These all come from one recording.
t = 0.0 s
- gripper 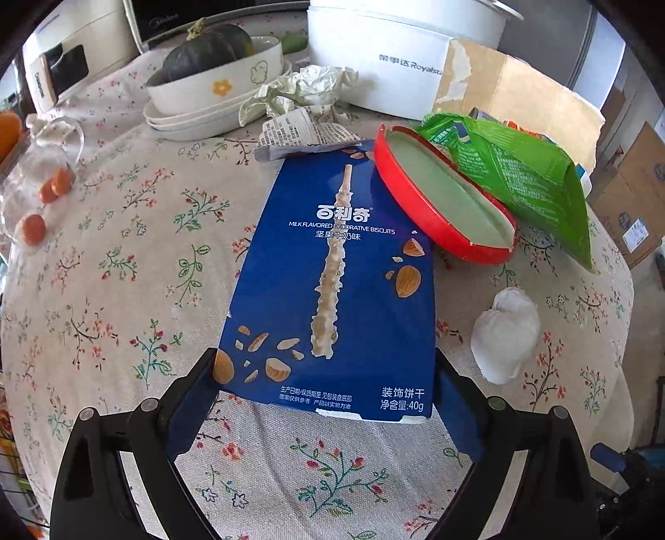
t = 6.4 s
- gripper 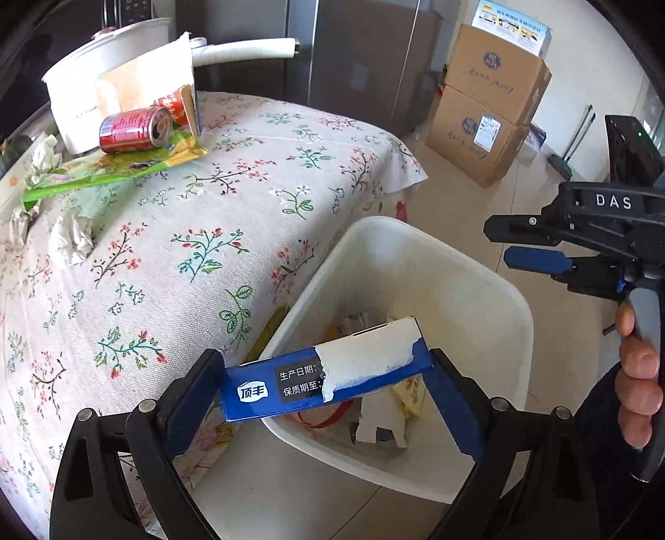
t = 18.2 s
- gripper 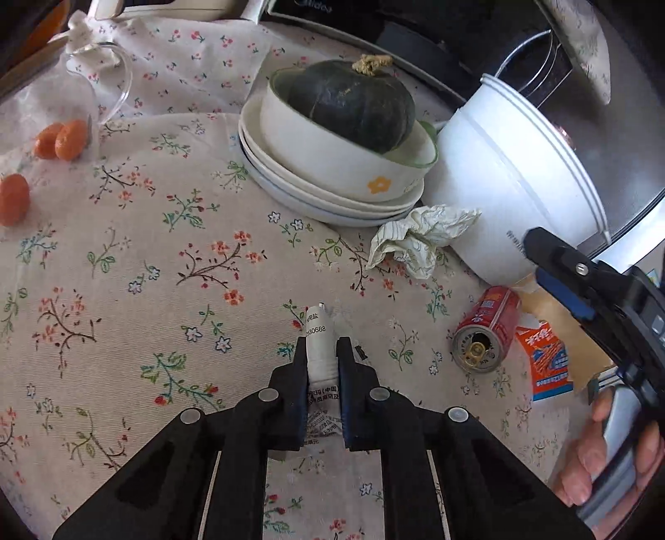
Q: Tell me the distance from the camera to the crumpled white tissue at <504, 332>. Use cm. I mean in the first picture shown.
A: 11.0
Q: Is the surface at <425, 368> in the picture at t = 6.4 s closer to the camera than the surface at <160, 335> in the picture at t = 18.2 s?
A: yep
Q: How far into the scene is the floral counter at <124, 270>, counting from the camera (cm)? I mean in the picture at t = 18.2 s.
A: 12.3
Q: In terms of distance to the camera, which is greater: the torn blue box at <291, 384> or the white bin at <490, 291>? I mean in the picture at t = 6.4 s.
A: white bin
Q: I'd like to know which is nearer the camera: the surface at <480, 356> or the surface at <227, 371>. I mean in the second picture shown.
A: surface at <227, 371>
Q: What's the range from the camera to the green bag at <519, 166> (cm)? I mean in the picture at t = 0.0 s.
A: 9.9
